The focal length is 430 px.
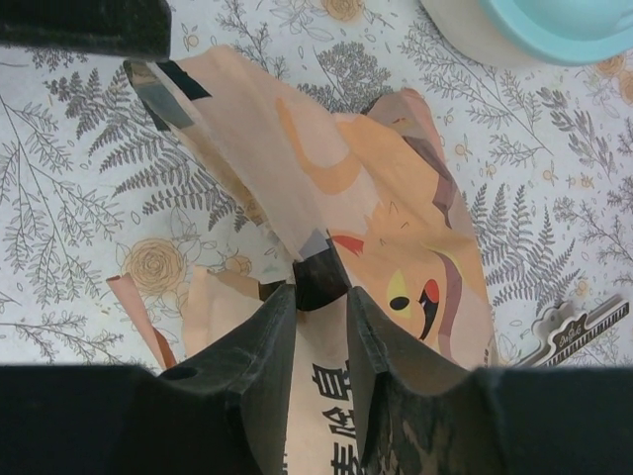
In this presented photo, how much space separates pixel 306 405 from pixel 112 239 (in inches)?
7.47

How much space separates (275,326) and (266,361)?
22 millimetres

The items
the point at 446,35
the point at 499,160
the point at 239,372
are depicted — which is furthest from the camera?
the point at 499,160

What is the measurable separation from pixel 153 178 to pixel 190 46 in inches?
3.77

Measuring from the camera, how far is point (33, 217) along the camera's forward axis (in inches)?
10.97

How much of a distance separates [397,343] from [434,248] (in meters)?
0.17

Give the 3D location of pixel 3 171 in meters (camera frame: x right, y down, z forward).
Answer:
(-0.200, -0.042, 0.274)

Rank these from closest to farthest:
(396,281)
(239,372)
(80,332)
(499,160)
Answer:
(239,372) → (396,281) → (80,332) → (499,160)

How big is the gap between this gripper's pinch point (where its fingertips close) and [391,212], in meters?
0.12

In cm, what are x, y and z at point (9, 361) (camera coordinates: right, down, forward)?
(-19.9, 8.1, 27.7)

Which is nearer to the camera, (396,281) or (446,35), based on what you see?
(396,281)

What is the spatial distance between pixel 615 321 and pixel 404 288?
0.28 metres

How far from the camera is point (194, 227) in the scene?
0.30 m

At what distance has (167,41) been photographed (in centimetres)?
10.0

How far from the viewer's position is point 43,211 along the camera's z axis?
0.28 metres

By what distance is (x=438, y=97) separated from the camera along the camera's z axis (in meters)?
0.34

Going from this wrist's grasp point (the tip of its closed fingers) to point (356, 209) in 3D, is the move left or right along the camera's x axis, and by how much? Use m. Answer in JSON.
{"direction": "right", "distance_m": 0.020}

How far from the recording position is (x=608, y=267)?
0.39 m

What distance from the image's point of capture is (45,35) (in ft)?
0.26

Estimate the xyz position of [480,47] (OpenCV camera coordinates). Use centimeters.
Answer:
(12.0, -13.8, 31.0)

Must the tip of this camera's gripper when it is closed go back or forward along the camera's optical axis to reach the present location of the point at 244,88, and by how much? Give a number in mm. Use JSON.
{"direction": "forward", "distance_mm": 19}

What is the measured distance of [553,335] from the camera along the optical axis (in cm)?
34.9

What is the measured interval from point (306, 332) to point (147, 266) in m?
0.17

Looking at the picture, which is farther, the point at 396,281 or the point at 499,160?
the point at 499,160

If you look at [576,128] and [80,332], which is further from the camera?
[576,128]

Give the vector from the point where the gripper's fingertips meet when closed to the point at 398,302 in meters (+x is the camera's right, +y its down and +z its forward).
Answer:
(0.040, 0.013, 0.068)

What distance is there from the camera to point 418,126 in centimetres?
30.1
